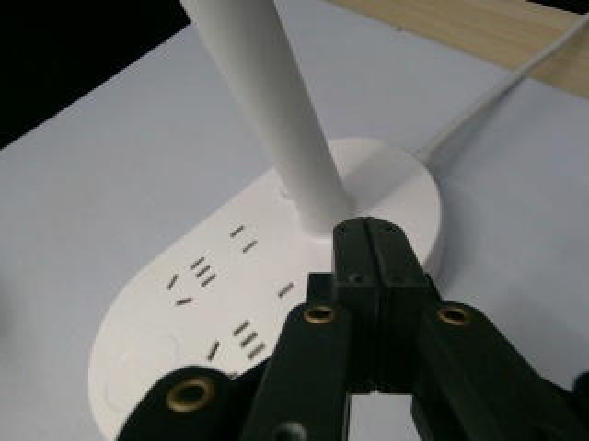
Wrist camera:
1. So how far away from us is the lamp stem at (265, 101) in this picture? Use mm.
122 mm
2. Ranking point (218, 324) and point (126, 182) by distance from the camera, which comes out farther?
Point (126, 182)
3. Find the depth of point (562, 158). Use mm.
192 mm
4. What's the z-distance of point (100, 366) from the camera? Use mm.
181 mm
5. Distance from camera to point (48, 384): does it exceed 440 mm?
Nope
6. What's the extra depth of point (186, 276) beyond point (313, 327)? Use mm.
125 mm
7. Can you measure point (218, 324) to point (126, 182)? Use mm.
170 mm
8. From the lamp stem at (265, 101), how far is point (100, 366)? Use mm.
140 mm
